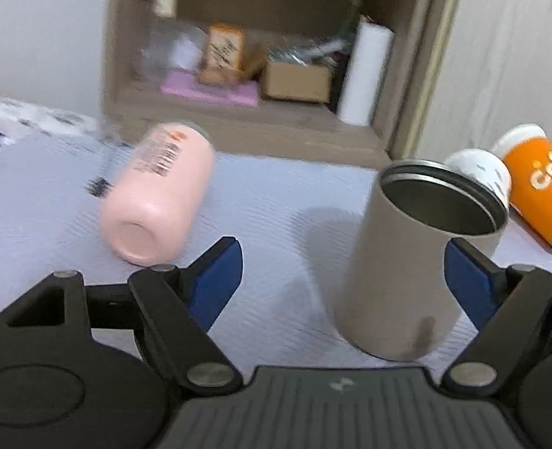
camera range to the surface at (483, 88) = 635 millimetres
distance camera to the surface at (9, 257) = 272 millimetres
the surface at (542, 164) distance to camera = 398 millimetres
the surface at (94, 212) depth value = 332 millimetres
